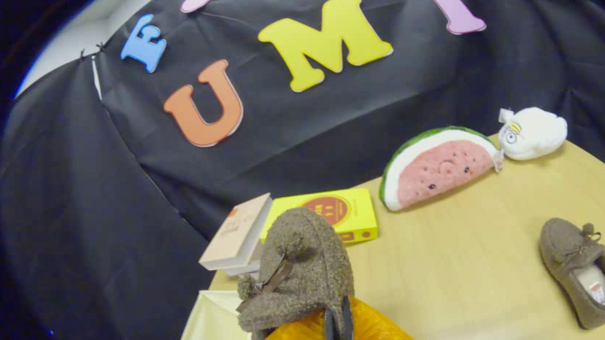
which of the spot at pixel column 433, row 292 and the spot at pixel column 228, row 306 does the camera see from farther away
The spot at pixel column 228, row 306.

Quick one: depth of the spot at pixel column 182, row 55?
72.5 cm.

does the spot at pixel column 523, row 307 sit further than 6 cm away from the lens
Answer yes or no.
Yes.

What's the distance to the spot at pixel column 185, row 131 from the camera position?
85.5 cm.

